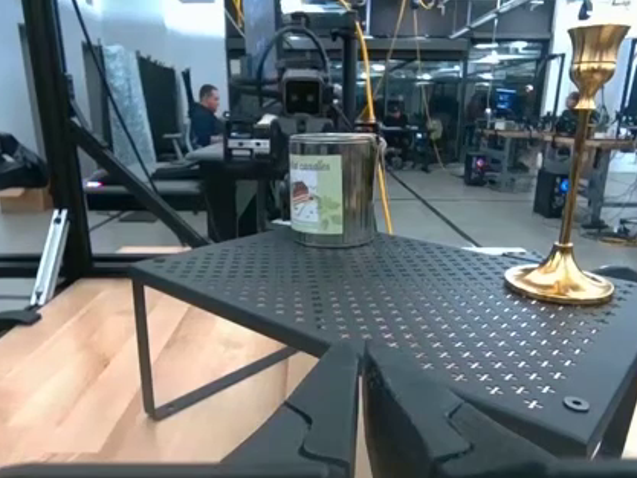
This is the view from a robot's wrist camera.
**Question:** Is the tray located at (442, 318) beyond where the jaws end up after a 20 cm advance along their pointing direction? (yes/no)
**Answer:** no

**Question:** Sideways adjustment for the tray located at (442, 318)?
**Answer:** 6.3 cm right

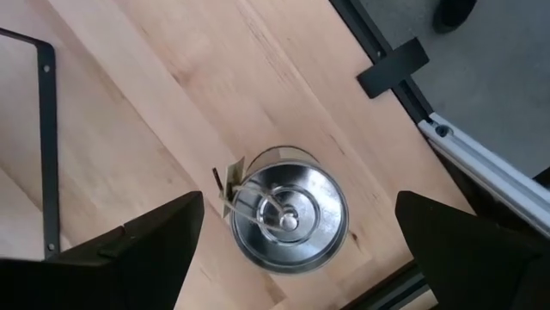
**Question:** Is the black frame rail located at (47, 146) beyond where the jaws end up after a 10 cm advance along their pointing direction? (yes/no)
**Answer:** yes

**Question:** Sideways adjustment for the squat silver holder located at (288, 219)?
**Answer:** 0.4 cm left

